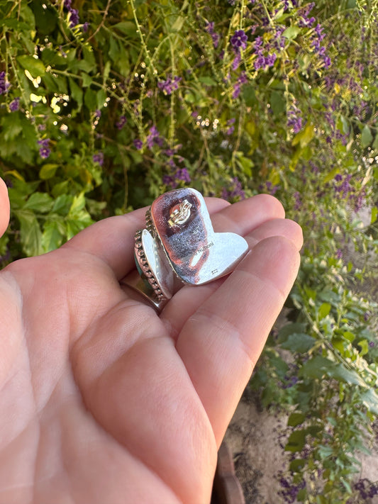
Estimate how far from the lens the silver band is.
173 mm
